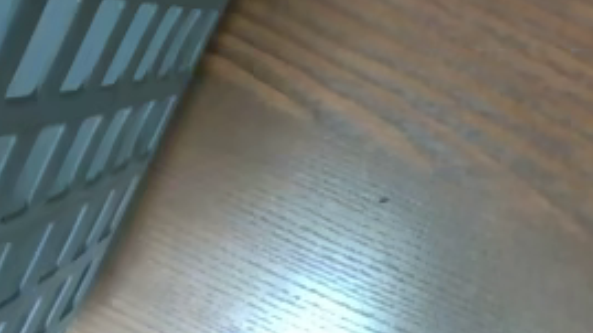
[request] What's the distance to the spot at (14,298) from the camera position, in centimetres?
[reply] 24.5 cm
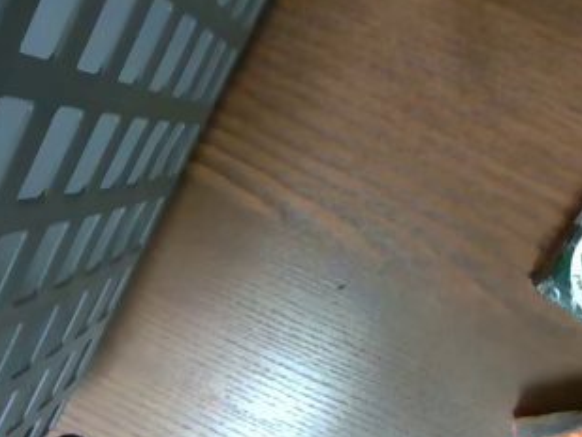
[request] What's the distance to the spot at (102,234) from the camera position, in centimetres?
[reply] 25.7 cm
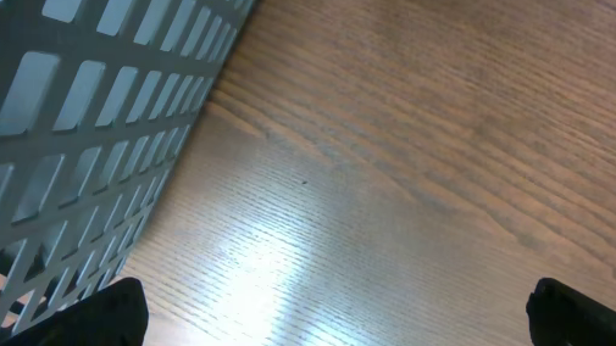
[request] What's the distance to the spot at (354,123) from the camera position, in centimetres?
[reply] 31.5 cm
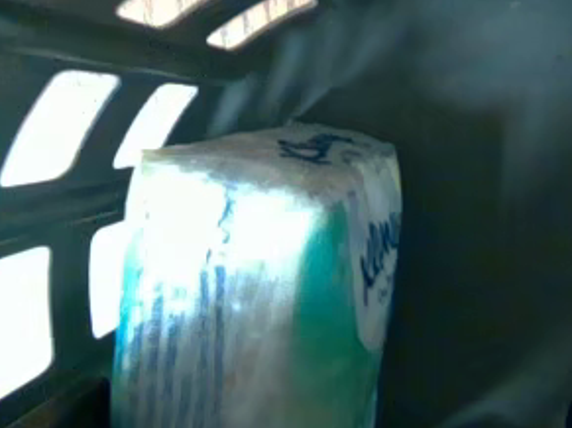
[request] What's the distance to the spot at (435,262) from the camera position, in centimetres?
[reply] 12.7 cm
